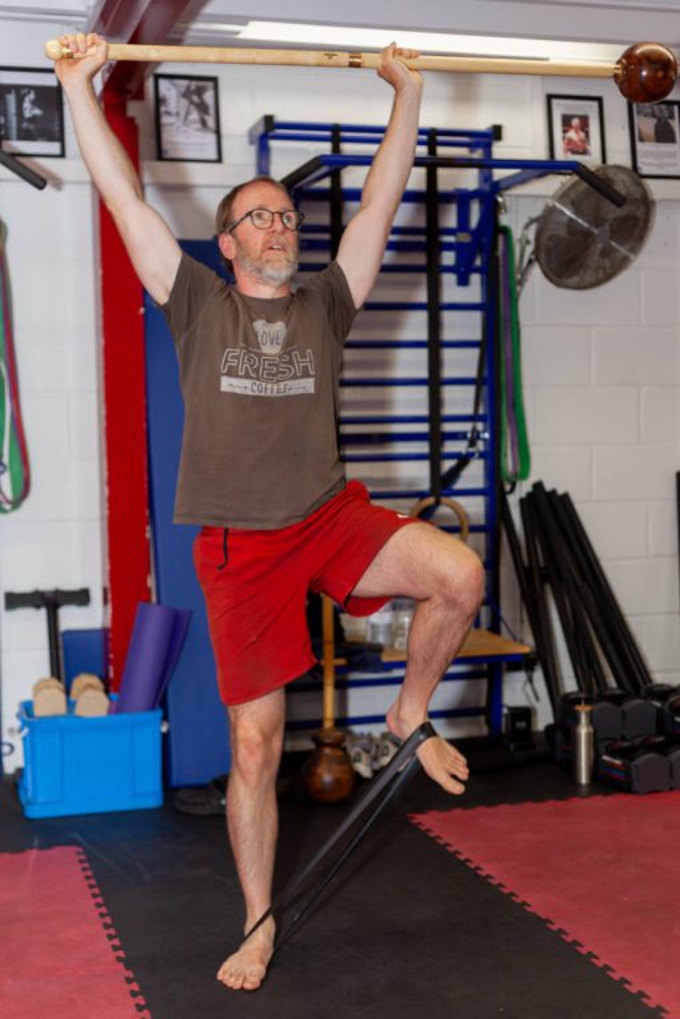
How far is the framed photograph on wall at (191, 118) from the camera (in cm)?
519.5
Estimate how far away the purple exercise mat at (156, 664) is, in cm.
473.8
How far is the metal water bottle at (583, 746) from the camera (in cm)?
496.1
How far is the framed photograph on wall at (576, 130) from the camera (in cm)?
564.8
